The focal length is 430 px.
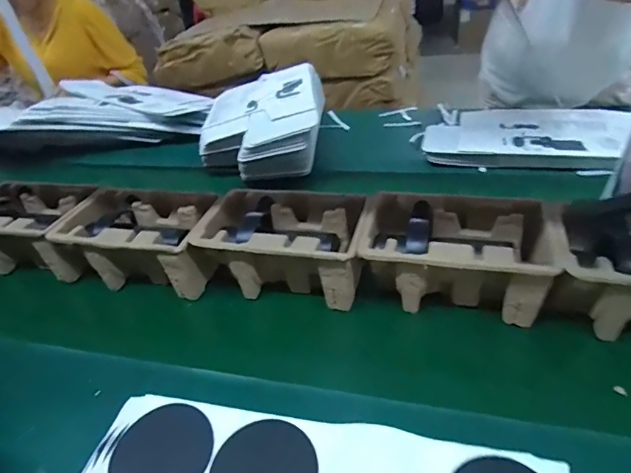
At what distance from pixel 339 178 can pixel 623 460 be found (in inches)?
26.98

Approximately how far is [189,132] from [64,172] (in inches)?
13.59

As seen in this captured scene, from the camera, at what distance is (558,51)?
0.962 metres

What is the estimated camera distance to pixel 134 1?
2.413 metres

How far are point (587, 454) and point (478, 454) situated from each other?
0.371 feet

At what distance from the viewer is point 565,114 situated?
3.175 ft

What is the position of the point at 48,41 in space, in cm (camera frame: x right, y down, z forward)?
(-93.3, -68.1, 150.7)

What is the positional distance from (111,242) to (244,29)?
1405 millimetres

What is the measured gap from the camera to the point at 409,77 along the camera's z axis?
2198mm

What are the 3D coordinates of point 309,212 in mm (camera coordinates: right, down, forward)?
(-9, -36, 646)

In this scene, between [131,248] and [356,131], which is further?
[356,131]

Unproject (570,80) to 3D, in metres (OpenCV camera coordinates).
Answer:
(0.586, -0.359, 0.993)

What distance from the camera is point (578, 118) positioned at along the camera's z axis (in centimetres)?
95.1

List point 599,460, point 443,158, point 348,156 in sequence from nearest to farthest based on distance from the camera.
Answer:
point 599,460 < point 443,158 < point 348,156

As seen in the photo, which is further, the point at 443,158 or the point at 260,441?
the point at 443,158

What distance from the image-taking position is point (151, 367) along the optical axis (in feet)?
1.752

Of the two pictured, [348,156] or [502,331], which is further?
[348,156]

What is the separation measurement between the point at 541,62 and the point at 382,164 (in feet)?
1.422

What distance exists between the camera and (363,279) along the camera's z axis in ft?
2.047

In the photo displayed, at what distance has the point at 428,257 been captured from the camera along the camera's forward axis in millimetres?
497

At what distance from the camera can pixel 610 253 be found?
0.489 metres

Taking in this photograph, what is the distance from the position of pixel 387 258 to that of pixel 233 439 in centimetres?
25.6

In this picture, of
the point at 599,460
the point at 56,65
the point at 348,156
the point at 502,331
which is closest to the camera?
the point at 599,460
